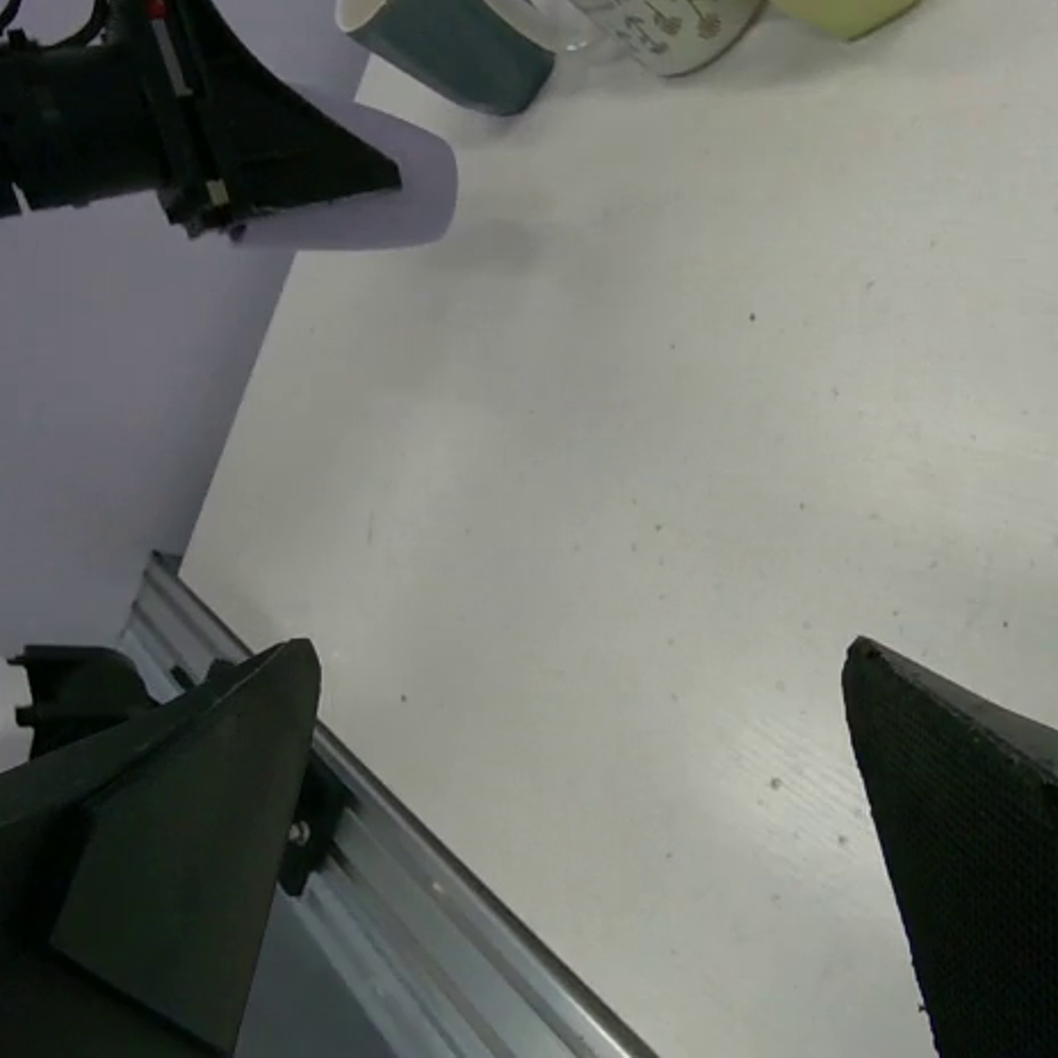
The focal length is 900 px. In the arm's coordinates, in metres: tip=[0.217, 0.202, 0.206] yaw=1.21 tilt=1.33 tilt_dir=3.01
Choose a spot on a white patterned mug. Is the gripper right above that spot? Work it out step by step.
White patterned mug: pixel (673, 33)
Where the gripper would land: (1002, 741)
Gap right in the picture ≈ -0.084 m
Gap up in the picture ≈ 0.336 m
Picture right, in the arm's axes = (cos(yaw), sin(yaw)) = (cos(1.21), sin(1.21)) = (0.353, 0.936)
Picture up, in the arm's axes = (-sin(yaw), cos(yaw)) = (-0.936, 0.353)
Move = gap right × picture right + gap up × picture up = -0.084 × (0.353, 0.936) + 0.336 × (-0.936, 0.353) = (-0.344, 0.040) m
Goal = tip + move = (0.217, 0.202) + (-0.344, 0.040) = (-0.127, 0.242) m
Length of the move = √((-0.344)² + 0.040²) = 0.346 m
Lined up (within 0.02 m)? 0.346 ≥ 0.02, so no
